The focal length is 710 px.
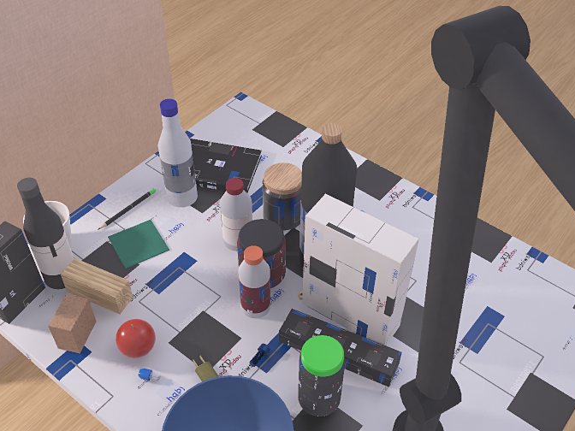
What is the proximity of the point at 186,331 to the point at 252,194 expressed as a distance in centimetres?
33.6

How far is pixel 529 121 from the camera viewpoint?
0.558 m

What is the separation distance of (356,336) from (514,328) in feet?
0.917

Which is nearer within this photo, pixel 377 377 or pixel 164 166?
pixel 377 377

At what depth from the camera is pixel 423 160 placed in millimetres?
2359

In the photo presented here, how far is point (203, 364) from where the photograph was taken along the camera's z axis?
1131 mm

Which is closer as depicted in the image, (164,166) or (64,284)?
(64,284)

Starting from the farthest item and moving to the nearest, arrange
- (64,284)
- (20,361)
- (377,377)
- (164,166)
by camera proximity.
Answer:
(20,361), (164,166), (64,284), (377,377)

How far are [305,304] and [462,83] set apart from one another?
69.0 centimetres

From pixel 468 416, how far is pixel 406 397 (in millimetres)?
191

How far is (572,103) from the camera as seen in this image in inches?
101.05

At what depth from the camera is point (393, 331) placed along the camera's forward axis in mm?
1172

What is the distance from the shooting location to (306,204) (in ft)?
3.787

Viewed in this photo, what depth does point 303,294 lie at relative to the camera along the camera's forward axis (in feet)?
3.971

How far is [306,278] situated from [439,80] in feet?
5.548

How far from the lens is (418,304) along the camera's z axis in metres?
1.232

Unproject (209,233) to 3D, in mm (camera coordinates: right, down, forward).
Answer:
(-148, 35, 1339)

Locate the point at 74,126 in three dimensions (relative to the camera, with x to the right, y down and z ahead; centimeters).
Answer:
(-48.5, -20.3, 161.8)

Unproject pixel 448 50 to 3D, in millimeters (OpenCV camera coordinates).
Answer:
(137, -141, 602)

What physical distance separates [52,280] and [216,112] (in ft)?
1.795

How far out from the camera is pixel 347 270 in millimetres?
1089

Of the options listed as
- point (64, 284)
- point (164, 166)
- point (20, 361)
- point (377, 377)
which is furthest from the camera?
point (20, 361)
